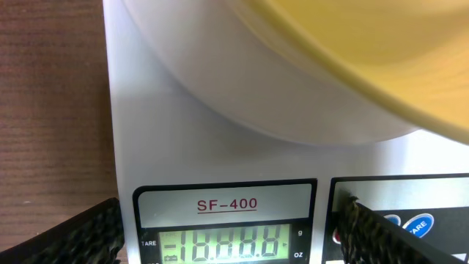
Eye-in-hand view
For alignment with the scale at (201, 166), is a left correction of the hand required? yes
